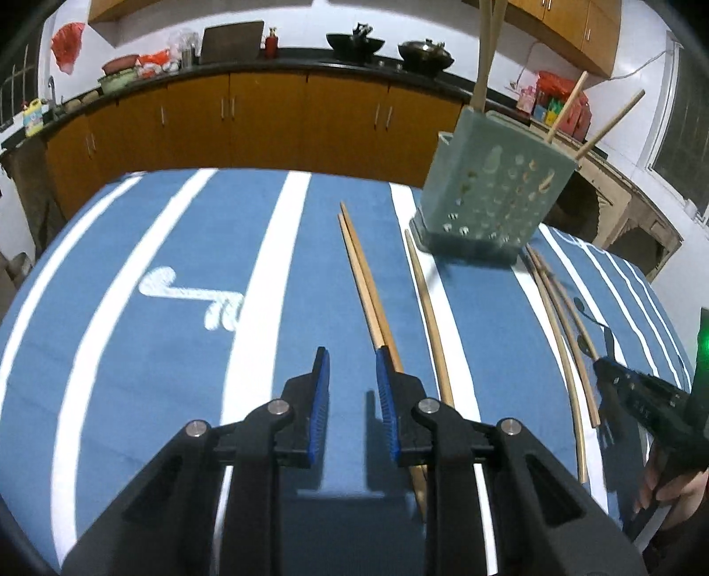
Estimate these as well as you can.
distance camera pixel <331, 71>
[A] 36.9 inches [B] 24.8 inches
[A]
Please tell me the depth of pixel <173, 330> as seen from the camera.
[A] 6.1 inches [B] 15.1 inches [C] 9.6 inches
[A]
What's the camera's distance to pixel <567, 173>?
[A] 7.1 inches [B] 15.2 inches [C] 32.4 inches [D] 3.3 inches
[A]
